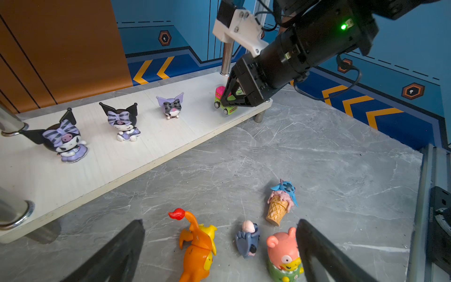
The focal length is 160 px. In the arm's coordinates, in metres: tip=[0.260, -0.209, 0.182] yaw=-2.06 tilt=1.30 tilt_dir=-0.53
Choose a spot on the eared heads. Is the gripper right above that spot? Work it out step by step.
Eared heads: at (122, 119)
Going straight down, the gripper lands at: (204, 276)
Error right in the picture ≈ -0.135 m
Error up in the picture ≈ 0.158 m
Picture right, in the arm's axes = (cos(yaw), sin(yaw)) = (cos(-2.06), sin(-2.06)) = (-0.470, -0.883)
Picture up, in the arm's axes = (-sin(yaw), cos(yaw)) = (0.883, -0.470)
Move = error right * picture right + error up * picture up = -0.135 * (-0.470, -0.883) + 0.158 * (0.883, -0.470) = (0.203, 0.045) m
Target = tip + move = (0.260, -0.209) + (0.203, 0.045) = (0.463, -0.164) m
Distance to move = sqrt(0.203^2 + 0.045^2) = 0.208 m
Lined up (within 0.02 m)? 0.208 >= 0.02, so no
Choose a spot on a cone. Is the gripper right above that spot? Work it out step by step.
Cone: at (281, 202)
Going straight down, the gripper lands at: (204, 276)
Error right in the picture ≈ 0.121 m
Error up in the picture ≈ 0.088 m
Picture right, in the arm's axes = (cos(yaw), sin(yaw)) = (cos(-2.06), sin(-2.06)) = (-0.470, -0.883)
Picture up, in the arm's axes = (-sin(yaw), cos(yaw)) = (0.883, -0.470)
Move = error right * picture right + error up * picture up = 0.121 * (-0.470, -0.883) + 0.088 * (0.883, -0.470) = (0.021, -0.148) m
Target = tip + move = (0.260, -0.209) + (0.021, -0.148) = (0.281, -0.357) m
Distance to move = sqrt(0.021^2 + (-0.148)^2) = 0.149 m
Lined up (within 0.02 m)? 0.149 >= 0.02, so no
